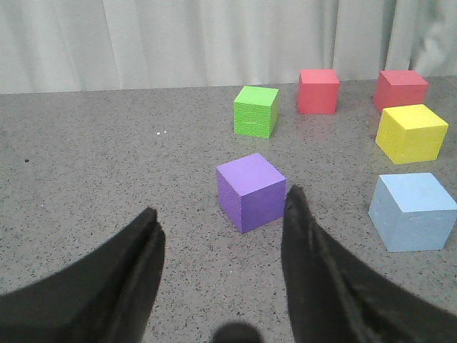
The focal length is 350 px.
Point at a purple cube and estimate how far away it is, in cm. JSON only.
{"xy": [251, 186], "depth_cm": 38.4}
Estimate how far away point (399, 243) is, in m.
0.370
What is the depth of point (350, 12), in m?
0.652
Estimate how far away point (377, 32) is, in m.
0.681
